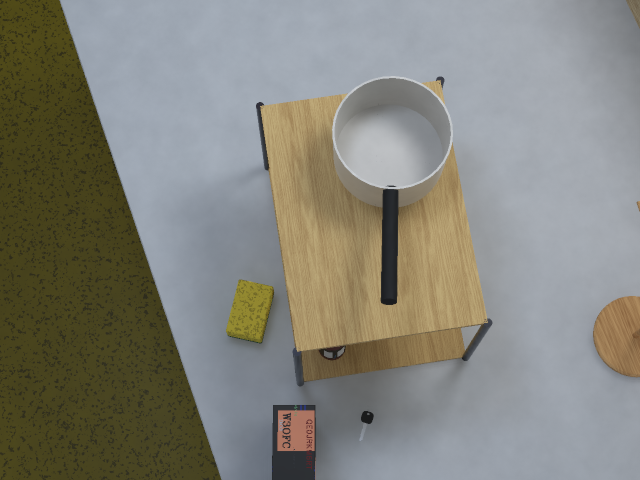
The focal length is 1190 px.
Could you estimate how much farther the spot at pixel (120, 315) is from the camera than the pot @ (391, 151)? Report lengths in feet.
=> Around 3.2 ft deeper.
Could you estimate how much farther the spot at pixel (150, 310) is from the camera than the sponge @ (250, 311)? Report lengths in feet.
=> Around 2.6 ft deeper.
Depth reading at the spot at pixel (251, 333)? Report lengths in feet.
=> Depth: 6.3 ft.
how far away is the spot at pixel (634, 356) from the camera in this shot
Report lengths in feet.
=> Its depth is about 6.4 ft.
